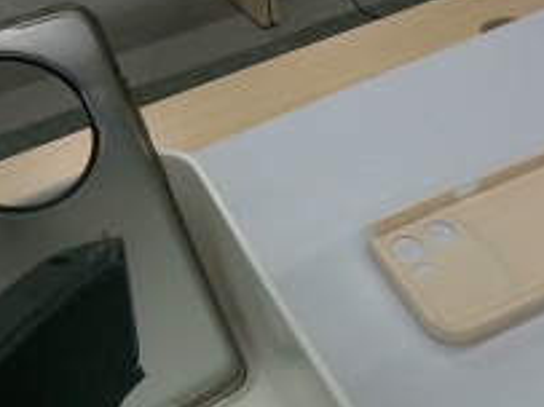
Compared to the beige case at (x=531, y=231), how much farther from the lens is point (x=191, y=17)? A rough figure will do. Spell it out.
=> One hundred sixty-eight centimetres
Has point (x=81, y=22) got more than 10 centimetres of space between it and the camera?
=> Yes
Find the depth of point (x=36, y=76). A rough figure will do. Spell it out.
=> One hundred eighty-three centimetres
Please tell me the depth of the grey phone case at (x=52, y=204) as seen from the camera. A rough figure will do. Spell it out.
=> Twenty-one centimetres
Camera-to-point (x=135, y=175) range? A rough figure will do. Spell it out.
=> Twenty-two centimetres
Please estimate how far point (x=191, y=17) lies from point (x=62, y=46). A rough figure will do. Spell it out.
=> One hundred eighty-six centimetres
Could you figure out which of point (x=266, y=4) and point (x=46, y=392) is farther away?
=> Point (x=266, y=4)
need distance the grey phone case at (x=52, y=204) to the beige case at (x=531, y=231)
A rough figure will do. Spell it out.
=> Twenty-three centimetres
